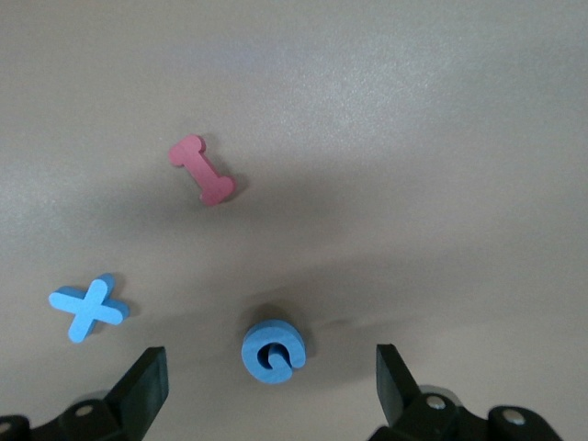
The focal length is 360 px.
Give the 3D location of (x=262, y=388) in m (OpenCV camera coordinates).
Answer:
(-0.018, 0.089, 0.190)

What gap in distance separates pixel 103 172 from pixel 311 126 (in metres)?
0.101

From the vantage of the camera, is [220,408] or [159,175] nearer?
[159,175]

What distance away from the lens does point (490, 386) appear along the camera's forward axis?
186mm

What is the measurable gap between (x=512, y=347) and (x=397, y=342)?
6.0cm

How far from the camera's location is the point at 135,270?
0.583 feet

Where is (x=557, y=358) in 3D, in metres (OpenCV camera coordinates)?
(0.135, 0.071, 0.183)

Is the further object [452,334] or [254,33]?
[452,334]

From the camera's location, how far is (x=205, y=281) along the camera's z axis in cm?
17.8

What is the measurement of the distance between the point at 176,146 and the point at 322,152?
0.214 ft

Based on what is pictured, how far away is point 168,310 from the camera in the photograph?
0.596 ft

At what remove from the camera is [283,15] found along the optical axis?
0.497ft

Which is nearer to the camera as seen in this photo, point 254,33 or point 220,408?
point 254,33

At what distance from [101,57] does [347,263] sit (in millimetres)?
147

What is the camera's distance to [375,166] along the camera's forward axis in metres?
0.164

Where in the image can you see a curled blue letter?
(271,351)

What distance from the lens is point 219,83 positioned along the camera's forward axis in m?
0.158

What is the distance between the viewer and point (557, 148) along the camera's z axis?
16.1 centimetres
